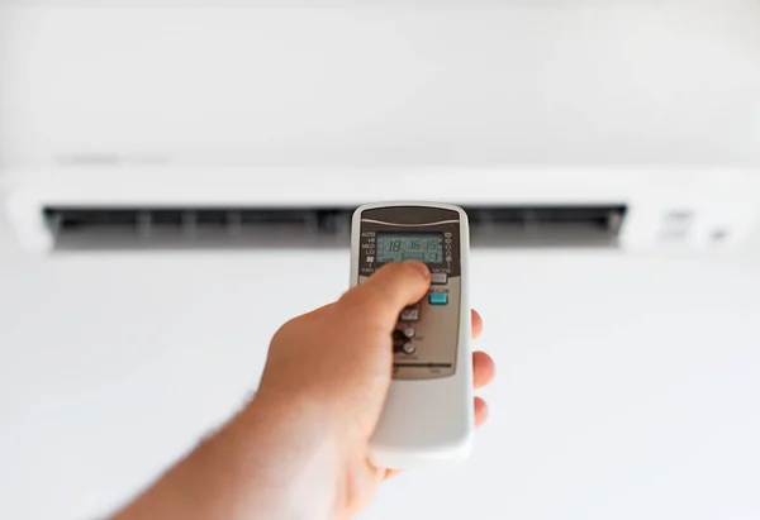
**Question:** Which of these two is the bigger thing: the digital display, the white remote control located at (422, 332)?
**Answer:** the white remote control

